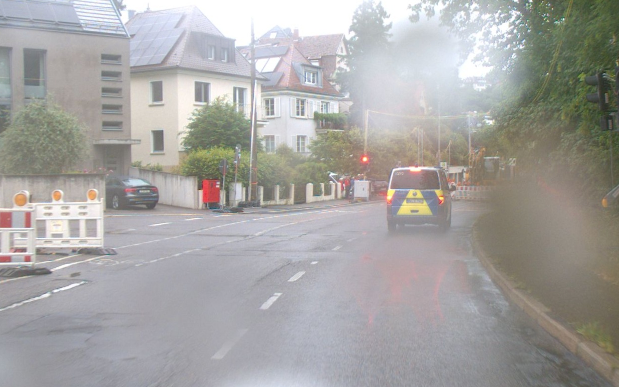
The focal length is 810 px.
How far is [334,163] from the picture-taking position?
63.6 m

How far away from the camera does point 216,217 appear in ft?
104

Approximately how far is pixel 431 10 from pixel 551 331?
25575 millimetres

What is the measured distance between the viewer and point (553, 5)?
1051 inches

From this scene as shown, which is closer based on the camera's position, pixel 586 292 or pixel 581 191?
pixel 586 292

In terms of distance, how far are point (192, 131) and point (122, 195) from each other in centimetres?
1431

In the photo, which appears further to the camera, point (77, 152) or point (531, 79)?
point (77, 152)

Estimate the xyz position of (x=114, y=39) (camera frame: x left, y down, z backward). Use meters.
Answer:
(10.09, -7.60, -42.30)

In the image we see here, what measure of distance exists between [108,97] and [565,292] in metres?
35.3

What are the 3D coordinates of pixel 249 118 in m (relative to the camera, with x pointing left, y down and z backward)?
(3.60, -4.34, -49.10)

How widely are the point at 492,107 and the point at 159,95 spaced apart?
33.1 metres

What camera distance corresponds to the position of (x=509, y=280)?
11746mm

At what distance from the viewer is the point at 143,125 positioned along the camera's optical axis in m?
53.2

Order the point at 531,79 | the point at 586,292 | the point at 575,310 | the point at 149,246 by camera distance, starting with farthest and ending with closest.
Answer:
the point at 531,79, the point at 149,246, the point at 586,292, the point at 575,310

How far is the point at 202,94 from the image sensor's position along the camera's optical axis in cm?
5350

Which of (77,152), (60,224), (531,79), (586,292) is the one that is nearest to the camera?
(586,292)

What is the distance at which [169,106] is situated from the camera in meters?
52.0

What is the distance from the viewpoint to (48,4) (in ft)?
137

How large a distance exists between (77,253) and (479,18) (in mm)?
19959

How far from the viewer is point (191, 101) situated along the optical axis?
5240cm

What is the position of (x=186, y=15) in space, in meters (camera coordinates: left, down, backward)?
(8.41, -11.63, -55.62)

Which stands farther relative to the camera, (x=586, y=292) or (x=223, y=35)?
(x=223, y=35)

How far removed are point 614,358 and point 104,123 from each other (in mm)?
38565
